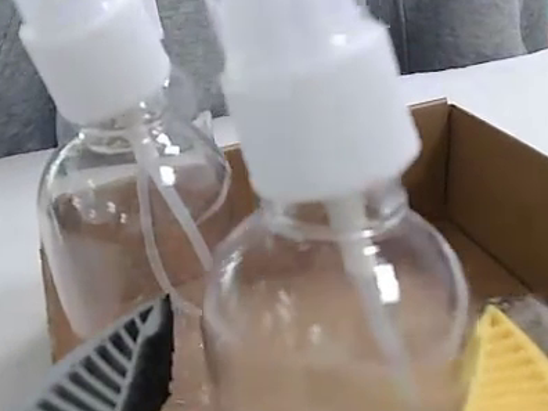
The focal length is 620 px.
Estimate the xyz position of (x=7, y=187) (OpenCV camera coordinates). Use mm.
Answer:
(-142, -9, 324)

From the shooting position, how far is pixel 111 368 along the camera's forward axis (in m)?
0.097

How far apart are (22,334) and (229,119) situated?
0.620 feet

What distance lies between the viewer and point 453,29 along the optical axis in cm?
47.2

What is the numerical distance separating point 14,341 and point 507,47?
0.399 m

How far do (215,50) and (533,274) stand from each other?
0.223 meters

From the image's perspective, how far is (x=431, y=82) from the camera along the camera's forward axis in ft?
1.331

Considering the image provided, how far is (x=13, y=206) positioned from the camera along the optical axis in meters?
0.309

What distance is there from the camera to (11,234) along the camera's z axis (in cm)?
29.1

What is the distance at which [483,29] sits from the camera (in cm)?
46.9

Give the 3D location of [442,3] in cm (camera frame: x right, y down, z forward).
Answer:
(12.3, -14.9, 46.7)

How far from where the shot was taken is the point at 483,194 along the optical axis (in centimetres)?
23.9

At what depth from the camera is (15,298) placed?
258mm

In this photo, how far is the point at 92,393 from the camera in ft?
0.298

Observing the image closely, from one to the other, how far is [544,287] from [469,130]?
0.197ft

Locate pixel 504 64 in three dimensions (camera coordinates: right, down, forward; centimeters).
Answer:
(14.9, -9.2, 41.6)
